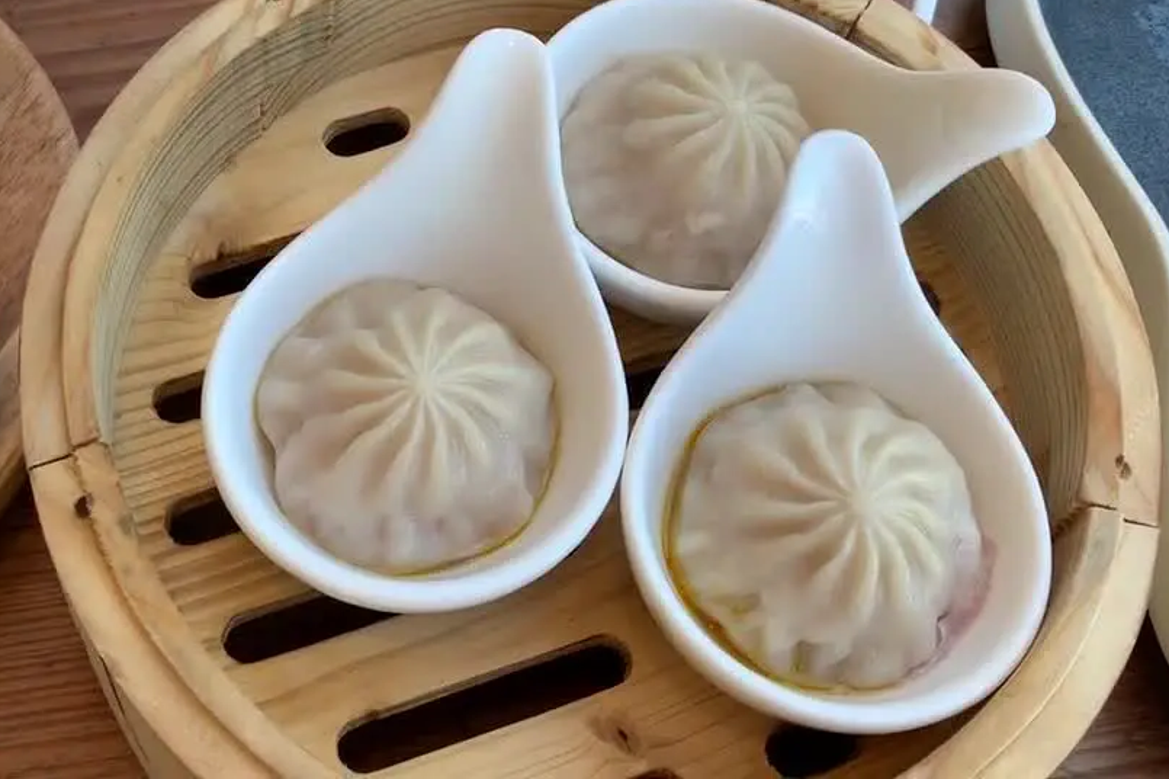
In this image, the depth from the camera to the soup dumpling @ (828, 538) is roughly 13.1 inches.
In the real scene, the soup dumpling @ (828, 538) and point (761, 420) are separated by 1.0 inches, point to point.
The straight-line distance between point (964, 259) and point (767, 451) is 2.7 inches.
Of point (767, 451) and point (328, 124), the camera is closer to point (767, 451).
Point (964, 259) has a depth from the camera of 14.8 inches.
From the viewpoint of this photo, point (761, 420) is 13.6 inches away.
